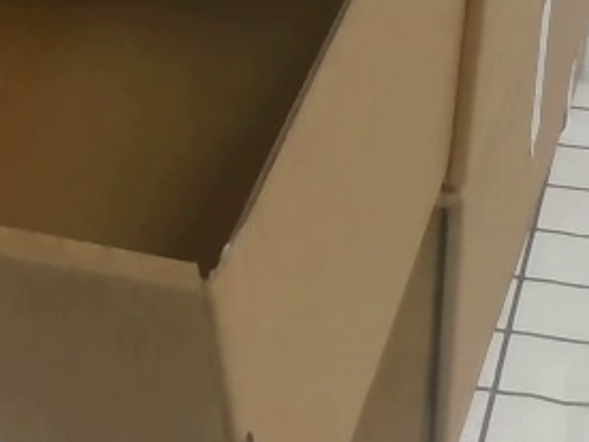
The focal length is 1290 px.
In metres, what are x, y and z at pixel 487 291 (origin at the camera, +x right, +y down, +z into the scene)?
(0.073, 0.027, 0.487)

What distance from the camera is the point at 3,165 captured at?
1.307 ft

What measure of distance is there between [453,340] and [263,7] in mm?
129

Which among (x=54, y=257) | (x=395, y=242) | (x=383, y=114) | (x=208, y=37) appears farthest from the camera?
(x=208, y=37)

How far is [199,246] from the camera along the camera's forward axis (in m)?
0.372

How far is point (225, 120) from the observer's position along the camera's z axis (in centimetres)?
40.7

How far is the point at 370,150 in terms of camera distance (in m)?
0.271

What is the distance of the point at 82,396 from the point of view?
0.216 meters

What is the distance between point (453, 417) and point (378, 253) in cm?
17.2

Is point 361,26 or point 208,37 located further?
point 208,37

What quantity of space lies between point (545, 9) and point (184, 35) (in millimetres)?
140

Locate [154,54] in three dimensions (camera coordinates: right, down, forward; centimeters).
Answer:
(-4.6, -5.4, 43.0)

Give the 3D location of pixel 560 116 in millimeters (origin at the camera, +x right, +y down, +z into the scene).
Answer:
(130, -51, 638)

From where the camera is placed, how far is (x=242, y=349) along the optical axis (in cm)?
20.5

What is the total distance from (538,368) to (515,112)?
12.9 centimetres

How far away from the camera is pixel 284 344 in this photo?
9.08 inches

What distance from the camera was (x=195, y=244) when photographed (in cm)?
37.2

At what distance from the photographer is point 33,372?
215 millimetres

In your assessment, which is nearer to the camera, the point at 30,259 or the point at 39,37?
the point at 30,259

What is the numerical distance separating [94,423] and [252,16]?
0.244 metres

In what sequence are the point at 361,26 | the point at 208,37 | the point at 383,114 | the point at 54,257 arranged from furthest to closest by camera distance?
the point at 208,37, the point at 383,114, the point at 361,26, the point at 54,257

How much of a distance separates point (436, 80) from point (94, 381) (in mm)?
148

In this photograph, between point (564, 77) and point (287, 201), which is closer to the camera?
point (287, 201)
